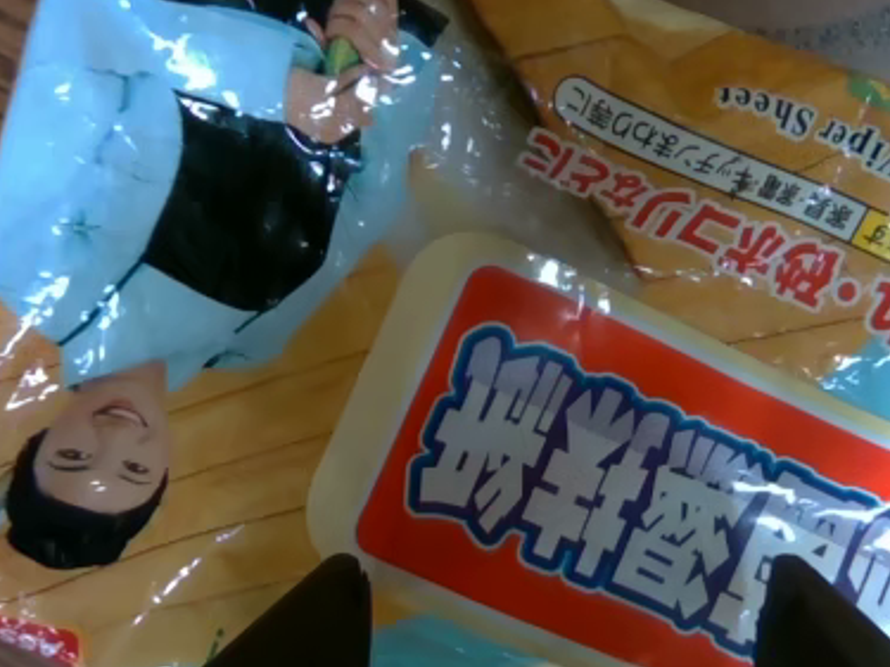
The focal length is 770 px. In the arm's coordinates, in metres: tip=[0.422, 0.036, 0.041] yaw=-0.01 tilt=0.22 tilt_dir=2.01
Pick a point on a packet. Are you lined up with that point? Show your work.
Packet: at (577, 359)
Where the gripper would land: (550, 564)
Error right in the image ≈ 0.003 m
Error up in the image ≈ 0.027 m
Image right, in the arm's axes = (cos(yaw), sin(yaw)) = (cos(-0.01), sin(-0.01)) = (1.000, -0.010)
Image up, in the arm's axes = (-sin(yaw), cos(yaw)) = (0.010, 1.000)
Move = error right · image right + error up · image up = 0.003 · (1.000, -0.010) + 0.027 · (0.010, 1.000) = (0.003, 0.027) m
Target = tip + move = (0.422, 0.036) + (0.003, 0.027) = (0.425, 0.063) m
Length of the move = √(0.003² + 0.027²) = 0.027 m
Lined up (within 0.02 m)? 0.027 ≥ 0.02, so no
